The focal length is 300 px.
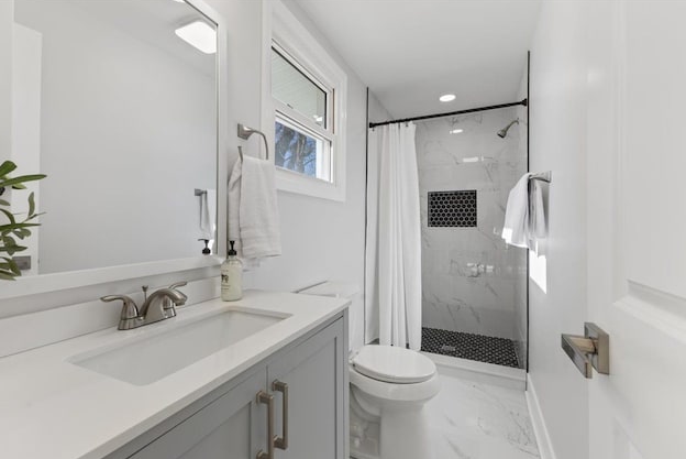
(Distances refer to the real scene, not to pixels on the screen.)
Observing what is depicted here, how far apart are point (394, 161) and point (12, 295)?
92.7 inches

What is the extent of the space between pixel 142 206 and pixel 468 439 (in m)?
1.97

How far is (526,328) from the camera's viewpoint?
2271 millimetres

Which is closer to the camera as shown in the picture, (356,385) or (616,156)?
(616,156)

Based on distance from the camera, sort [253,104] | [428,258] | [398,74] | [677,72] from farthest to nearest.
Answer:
[428,258], [398,74], [253,104], [677,72]

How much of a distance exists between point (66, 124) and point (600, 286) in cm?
127

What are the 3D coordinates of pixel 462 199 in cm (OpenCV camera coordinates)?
(130, -32, 324)

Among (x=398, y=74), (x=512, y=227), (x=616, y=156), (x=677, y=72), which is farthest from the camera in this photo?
(x=398, y=74)

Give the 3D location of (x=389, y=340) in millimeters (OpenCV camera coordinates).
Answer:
(399, 946, 2541)

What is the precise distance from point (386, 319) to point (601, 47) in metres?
2.30

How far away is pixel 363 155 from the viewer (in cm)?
261

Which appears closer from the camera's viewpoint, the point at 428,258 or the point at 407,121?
the point at 407,121

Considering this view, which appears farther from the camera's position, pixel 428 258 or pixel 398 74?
pixel 428 258

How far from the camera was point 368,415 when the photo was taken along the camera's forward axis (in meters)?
1.54

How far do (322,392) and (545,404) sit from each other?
1338 millimetres

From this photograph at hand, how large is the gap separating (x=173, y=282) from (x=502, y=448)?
1843mm

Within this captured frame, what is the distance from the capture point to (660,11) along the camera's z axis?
1.17ft

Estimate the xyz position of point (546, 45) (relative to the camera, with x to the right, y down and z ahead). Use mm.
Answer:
(1058, -953, 1545)

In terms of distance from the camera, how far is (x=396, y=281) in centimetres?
257

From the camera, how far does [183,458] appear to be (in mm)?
525

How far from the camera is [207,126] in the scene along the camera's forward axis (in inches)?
45.1

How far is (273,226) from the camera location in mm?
1261

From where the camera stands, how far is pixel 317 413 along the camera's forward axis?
0.95 metres
